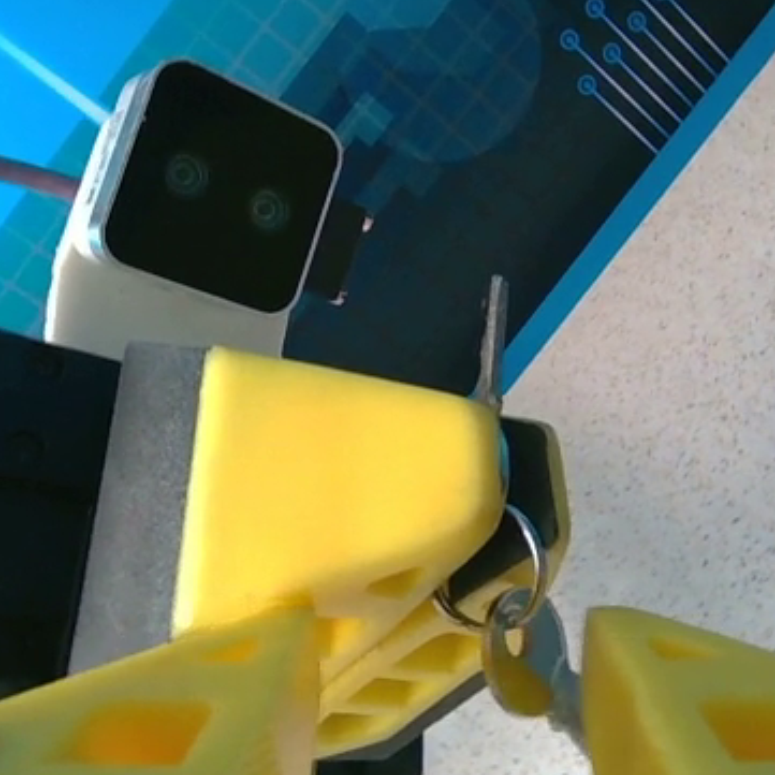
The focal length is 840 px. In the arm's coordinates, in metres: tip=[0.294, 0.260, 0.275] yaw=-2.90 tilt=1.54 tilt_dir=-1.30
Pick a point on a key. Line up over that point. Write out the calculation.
Key: pixel (531, 679)
Where the gripper would land: (449, 647)
Offset right in the picture: about 0.003 m
Offset up in the picture: about -0.001 m
Picture right, in the arm's axes = (cos(yaw), sin(yaw)) = (cos(-2.90), sin(-2.90)) = (-0.971, -0.239)
Picture up, in the arm's axes = (-sin(yaw), cos(yaw)) = (0.239, -0.971)
Move = offset right * picture right + offset up * picture up = 0.003 * (-0.971, -0.239) + (-0.001) * (0.239, -0.971) = (-0.003, 0.000) m
Goal = tip + move = (0.294, 0.260) + (-0.003, 0.000) = (0.291, 0.260) m
Length of the move = sqrt((-0.003)^2 + 0.000^2) = 0.003 m
Already lined up (within 0.02 m)? 0.003 < 0.02, so yes
